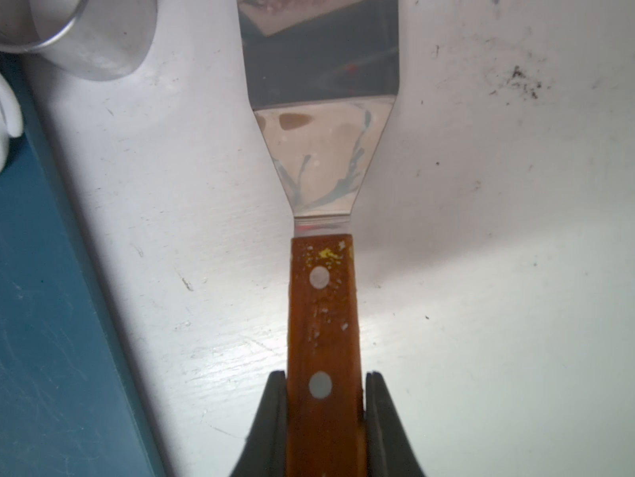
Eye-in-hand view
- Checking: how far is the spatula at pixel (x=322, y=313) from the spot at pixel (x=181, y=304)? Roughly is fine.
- 0.11 meters
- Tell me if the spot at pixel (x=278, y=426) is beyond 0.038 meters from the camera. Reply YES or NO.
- YES
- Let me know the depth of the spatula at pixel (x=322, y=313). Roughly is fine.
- 0.09 meters
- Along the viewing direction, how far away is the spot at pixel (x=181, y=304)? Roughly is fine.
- 0.16 meters
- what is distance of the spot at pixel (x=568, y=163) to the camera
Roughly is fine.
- 0.12 meters
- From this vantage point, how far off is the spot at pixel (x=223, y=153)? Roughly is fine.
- 0.14 meters
